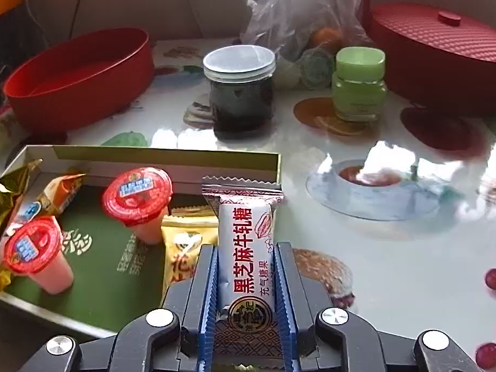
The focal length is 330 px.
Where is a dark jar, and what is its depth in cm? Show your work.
Pixel: (241, 95)
Endpoints: (209, 95), (273, 84)
Size in pixels = √((273 - 209)² + (95 - 84)²) = 65 px
Real size ≈ 6.3 cm
Distance from the camera = focal length · real size / size in pixels = 330 · 6.3 / 65 = 32.0 cm
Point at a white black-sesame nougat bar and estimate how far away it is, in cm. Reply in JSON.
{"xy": [245, 259], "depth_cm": 11.1}
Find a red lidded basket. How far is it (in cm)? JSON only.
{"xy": [448, 54], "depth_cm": 28.0}
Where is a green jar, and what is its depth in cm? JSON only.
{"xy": [358, 84], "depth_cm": 29.0}
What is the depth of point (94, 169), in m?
0.268
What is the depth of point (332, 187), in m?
0.251
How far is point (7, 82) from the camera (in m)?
0.363
